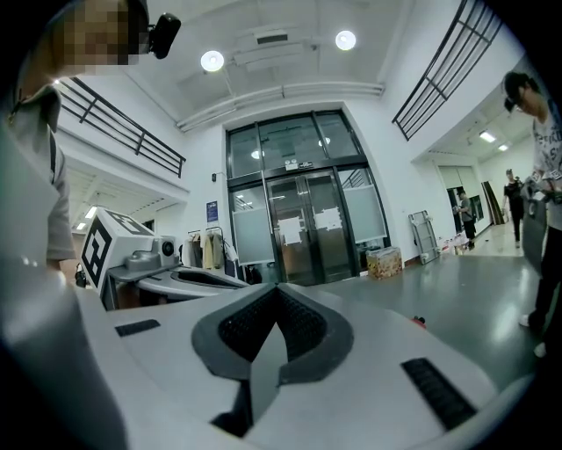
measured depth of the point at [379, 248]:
2.6 metres.
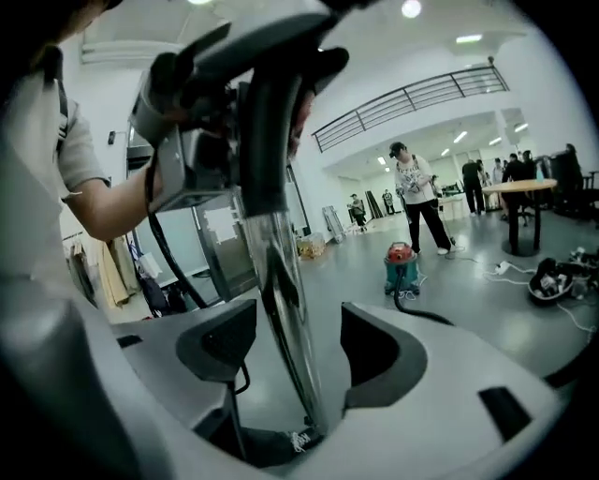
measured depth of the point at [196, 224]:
1.9 metres.
